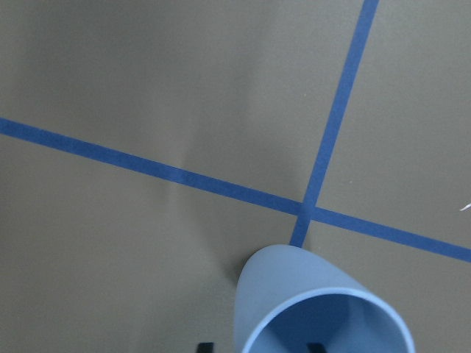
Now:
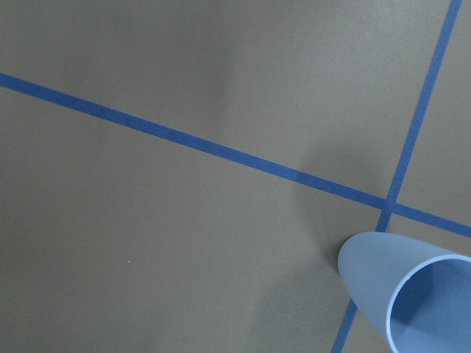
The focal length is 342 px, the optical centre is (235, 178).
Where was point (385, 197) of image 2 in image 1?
[301, 200]
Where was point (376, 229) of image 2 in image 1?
[291, 240]
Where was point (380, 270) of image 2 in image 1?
[252, 312]
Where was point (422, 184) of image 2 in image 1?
[350, 183]
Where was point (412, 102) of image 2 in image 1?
[333, 76]
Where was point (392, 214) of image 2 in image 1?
[311, 221]
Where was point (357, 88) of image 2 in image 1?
[257, 59]
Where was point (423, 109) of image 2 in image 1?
[349, 84]
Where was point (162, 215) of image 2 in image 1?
[9, 231]
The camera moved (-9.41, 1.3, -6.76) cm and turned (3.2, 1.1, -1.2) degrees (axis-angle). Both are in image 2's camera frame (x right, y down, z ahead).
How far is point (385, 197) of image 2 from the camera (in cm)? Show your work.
In image 1: (301, 200)
Lens distortion: small
Without the rotation = (301, 200) rotated by (-3.2, -1.1, 1.2) degrees = (294, 220)
Disparity in x = 294 - 385 = -91 px
Pixels from centre = 294 - 235 = 59 px
Depth = (focal length * move right - pixels from centre * move ahead) / disparity = (342 * (-9.41) - 59 * (-6.76)) / (-91) = (-3218.22 - (-398.84)) / (-91) = -2819.38 / (-91) = 31.0 cm
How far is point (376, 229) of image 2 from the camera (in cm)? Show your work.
In image 1: (291, 240)
Lens distortion: small
Without the rotation = (291, 240) rotated by (-3.2, -1.1, 1.2) degrees = (283, 261)
Disparity in x = 283 - 376 = -93 px
Pixels from centre = 283 - 235 = 48 px
Depth = (focal length * move right - pixels from centre * move ahead) / disparity = (342 * (-9.41) - 48 * (-6.76)) / (-93) = (-3218.22 - (-324.48)) / (-93) = -2893.74 / (-93) = 31.1 cm
